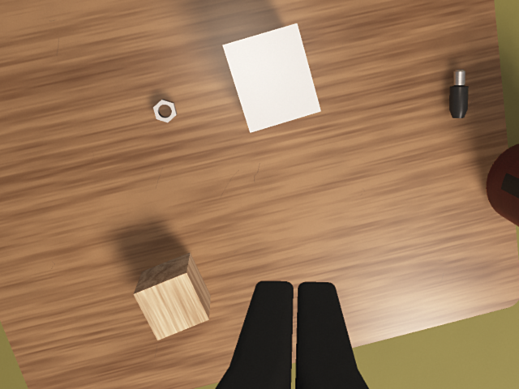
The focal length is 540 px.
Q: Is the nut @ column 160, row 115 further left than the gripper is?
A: yes
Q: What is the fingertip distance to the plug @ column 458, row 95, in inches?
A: 15.4 in
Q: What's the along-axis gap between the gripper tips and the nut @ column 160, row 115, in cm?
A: 34.3 cm
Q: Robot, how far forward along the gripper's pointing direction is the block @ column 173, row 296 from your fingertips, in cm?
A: 29.1 cm
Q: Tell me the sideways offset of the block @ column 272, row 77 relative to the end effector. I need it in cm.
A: 1.9 cm to the left
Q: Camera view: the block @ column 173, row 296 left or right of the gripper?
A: left
